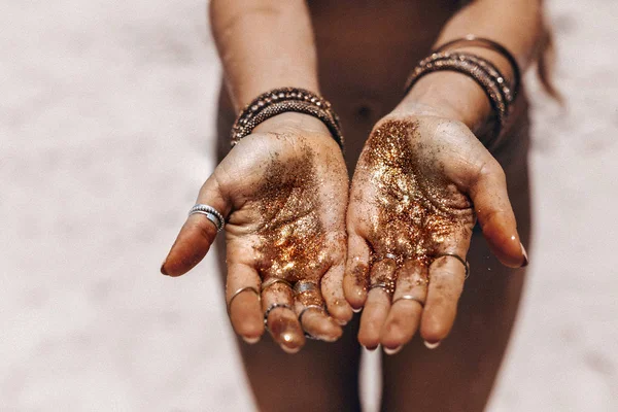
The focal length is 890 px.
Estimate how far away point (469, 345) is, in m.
0.621
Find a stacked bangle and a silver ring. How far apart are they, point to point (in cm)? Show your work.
Stacked bangle: pixel (475, 72), depth ≈ 61.2 cm
Silver ring: pixel (457, 259), depth ≈ 51.7 cm
Difference across the image ≈ 12.6 cm
Depth difference = 61.2 − 51.7 = 9.5 cm
Straight-line distance = √(difference across the image² + depth difference²) = √(12.6² + 9.5²) = 15.8 cm
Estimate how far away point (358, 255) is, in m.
0.538
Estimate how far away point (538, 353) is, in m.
0.811
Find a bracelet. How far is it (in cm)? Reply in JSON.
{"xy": [282, 106], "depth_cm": 60.8}
